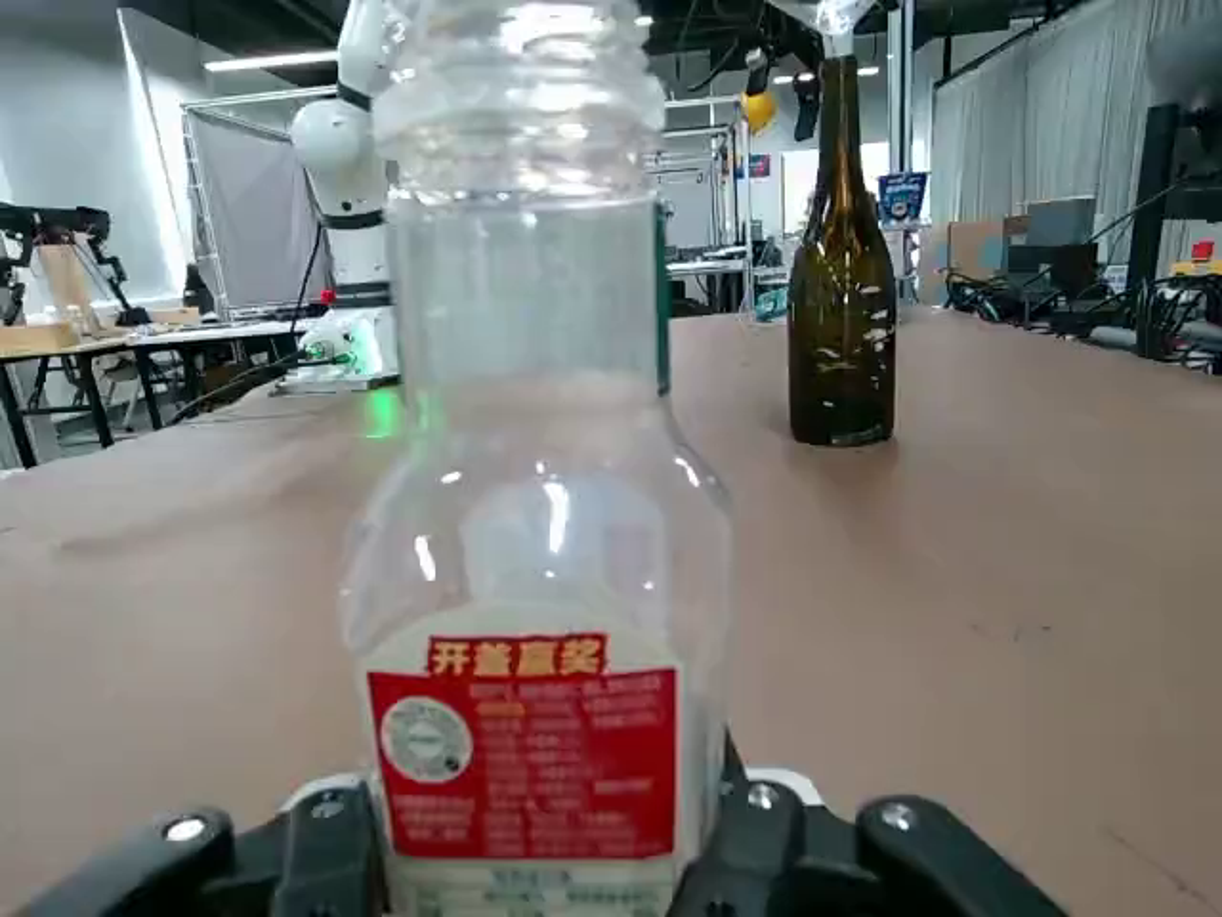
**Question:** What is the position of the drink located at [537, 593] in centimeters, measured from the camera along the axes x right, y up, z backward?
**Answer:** (-1.0, -1.7, -9.5)

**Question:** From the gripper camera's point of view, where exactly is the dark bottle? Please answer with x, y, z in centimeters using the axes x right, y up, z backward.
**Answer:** (17.9, 13.7, -57.5)

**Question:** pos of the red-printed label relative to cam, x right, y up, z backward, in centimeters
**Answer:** (-1.0, -3.9, -9.8)

